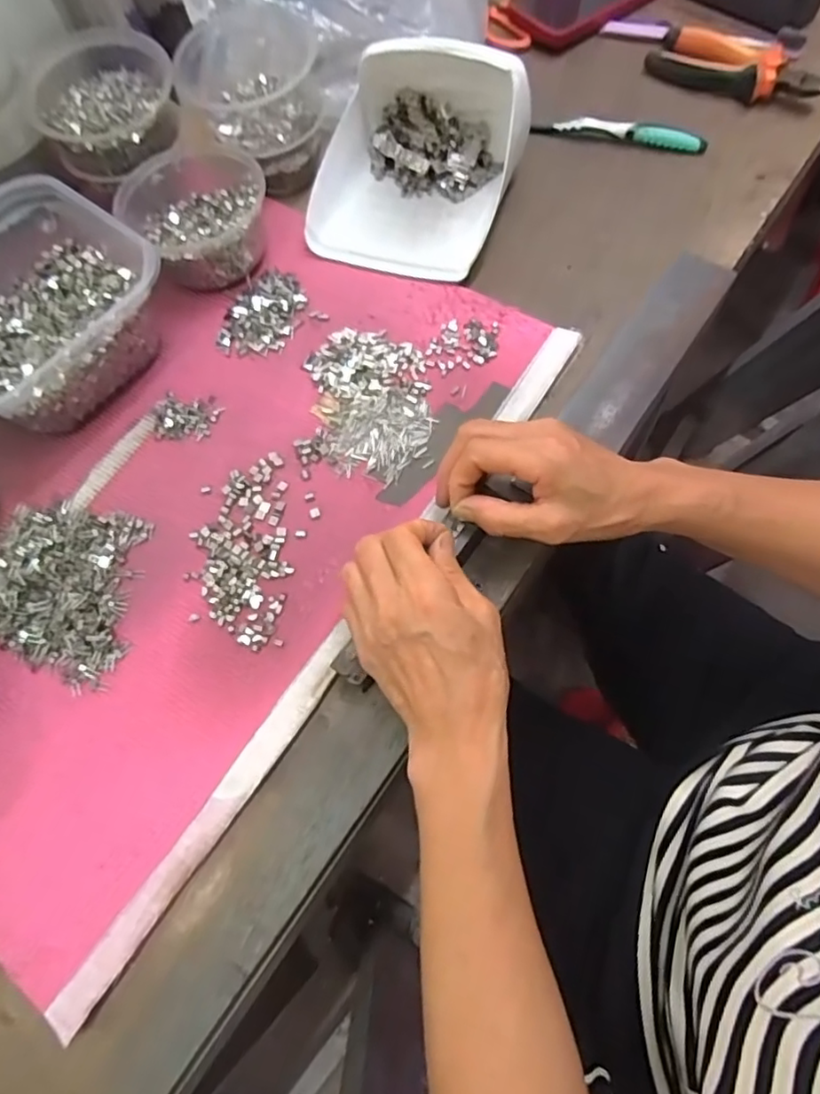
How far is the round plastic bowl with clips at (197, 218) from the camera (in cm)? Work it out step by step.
Edges: (112, 212), (262, 212)
Physical span ≈ 12.2 cm
Span in pixels = 262 − 112 = 150 px
Focal length ≈ 600 px
Depth = focal length × physical span ÷ span in pixels = 600 × 12.2 ÷ 150 = 48.8 cm
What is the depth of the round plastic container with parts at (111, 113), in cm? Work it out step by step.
Edges: (101, 28), (101, 178)
Physical span ≈ 12.4 cm
Span in pixels = 178 − 28 = 150 px
Depth = focal length × physical span ÷ span in pixels = 600 × 12.4 ÷ 150 = 49.6 cm
